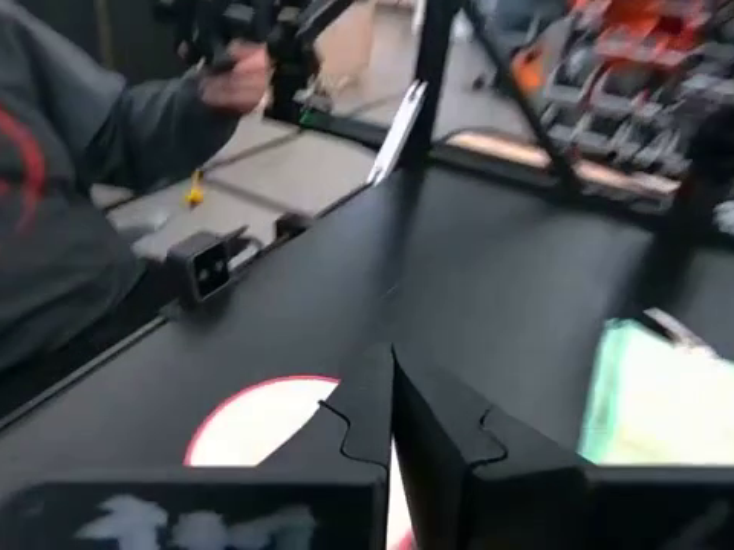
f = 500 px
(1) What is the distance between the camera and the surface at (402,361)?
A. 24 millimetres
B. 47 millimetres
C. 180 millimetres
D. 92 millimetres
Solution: D.
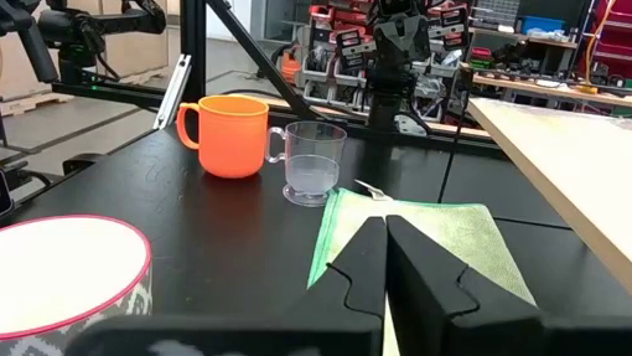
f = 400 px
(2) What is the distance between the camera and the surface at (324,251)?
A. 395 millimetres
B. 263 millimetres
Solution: A.
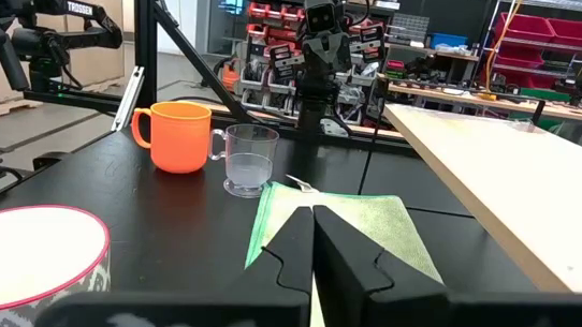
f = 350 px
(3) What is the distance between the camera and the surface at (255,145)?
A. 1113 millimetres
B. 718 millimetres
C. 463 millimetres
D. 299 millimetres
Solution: C.
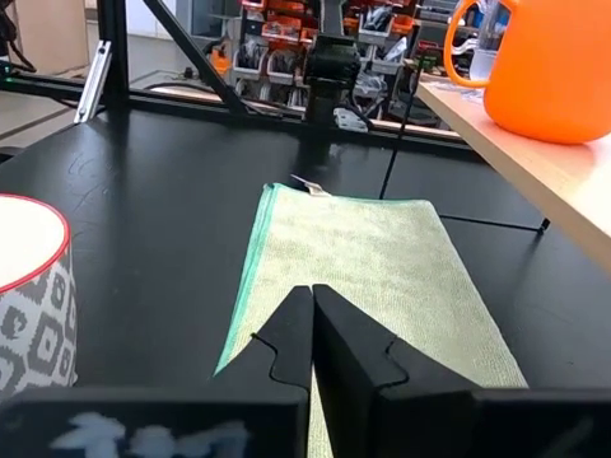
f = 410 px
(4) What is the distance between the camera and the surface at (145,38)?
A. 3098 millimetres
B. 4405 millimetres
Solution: B.
